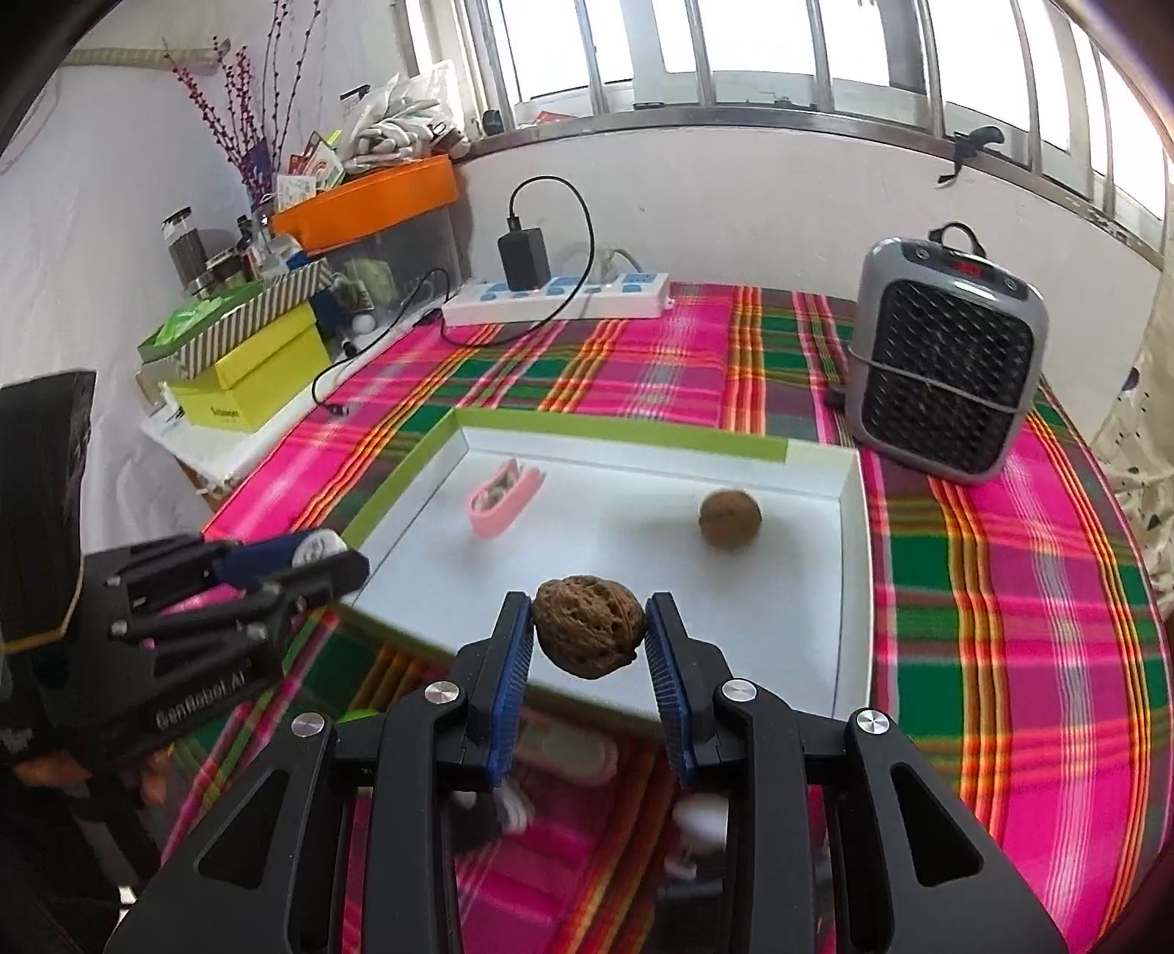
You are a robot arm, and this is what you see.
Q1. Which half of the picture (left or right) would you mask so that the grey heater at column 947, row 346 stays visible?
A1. left

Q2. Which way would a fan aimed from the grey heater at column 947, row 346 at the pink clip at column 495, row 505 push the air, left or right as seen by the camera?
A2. left

